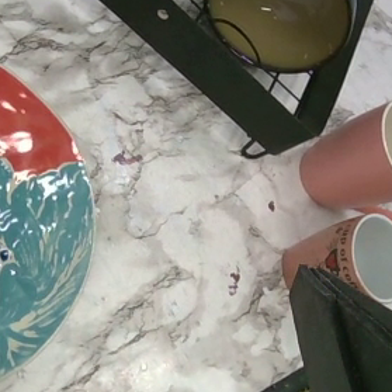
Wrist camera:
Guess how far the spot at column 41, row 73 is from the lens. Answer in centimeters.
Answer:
About 39.9 centimeters.
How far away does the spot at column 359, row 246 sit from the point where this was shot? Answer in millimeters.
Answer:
About 450 millimeters.
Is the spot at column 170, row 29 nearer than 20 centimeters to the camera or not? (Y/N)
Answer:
N.
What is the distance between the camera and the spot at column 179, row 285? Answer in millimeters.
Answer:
About 424 millimeters.
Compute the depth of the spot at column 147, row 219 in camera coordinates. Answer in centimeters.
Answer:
About 42.2 centimeters.
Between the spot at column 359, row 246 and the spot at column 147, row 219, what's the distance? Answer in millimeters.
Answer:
About 173 millimeters.
